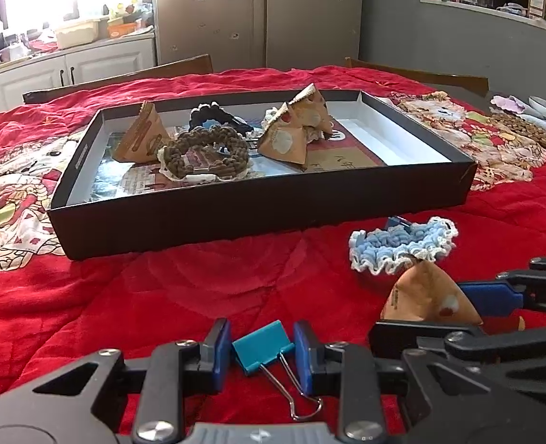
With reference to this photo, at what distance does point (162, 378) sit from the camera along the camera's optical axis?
79 mm

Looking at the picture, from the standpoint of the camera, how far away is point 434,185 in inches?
10.03

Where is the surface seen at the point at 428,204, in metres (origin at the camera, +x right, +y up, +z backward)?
(0.123, 0.015, -0.264)

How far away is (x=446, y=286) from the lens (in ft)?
0.490

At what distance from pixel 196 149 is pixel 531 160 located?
1.409ft

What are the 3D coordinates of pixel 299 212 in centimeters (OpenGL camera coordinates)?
(1.7, 0.7, -23.6)

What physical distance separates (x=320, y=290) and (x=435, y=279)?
6.8 cm

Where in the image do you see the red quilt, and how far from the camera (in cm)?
[169,283], 19.8 cm

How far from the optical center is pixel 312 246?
22.9 centimetres

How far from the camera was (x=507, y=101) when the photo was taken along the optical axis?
27.01 inches

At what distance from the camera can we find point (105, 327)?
16.7 cm

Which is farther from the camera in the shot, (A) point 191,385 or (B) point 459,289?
(B) point 459,289

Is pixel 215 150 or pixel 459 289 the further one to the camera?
pixel 215 150

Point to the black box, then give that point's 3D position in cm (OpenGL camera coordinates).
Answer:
(256,211), at (-1.0, 0.7, -22.6)

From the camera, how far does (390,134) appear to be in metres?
0.374

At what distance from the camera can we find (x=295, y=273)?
0.683 ft

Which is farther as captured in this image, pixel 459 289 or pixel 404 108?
pixel 404 108

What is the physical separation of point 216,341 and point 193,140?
21.9 centimetres

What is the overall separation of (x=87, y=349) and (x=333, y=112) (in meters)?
0.378
